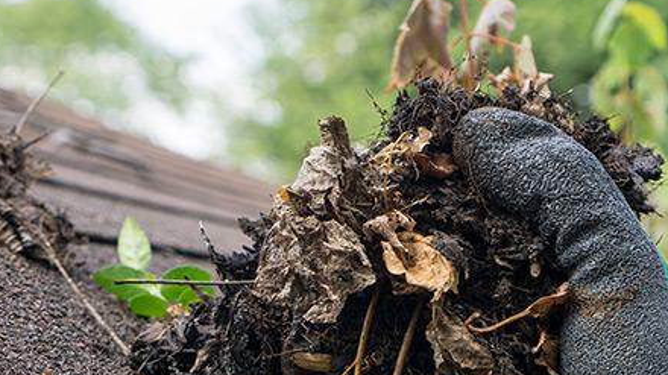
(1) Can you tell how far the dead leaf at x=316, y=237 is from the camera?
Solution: roughly 42 centimetres
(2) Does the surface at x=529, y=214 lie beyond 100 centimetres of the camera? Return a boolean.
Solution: false
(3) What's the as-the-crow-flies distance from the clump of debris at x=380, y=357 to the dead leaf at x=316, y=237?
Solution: roughly 4 centimetres
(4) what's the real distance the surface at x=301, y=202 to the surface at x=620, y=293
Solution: roughly 10 centimetres
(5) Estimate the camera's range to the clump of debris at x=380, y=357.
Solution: roughly 43 centimetres
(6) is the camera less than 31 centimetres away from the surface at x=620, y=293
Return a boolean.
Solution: false
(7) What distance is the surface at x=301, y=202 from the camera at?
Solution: roughly 43 centimetres
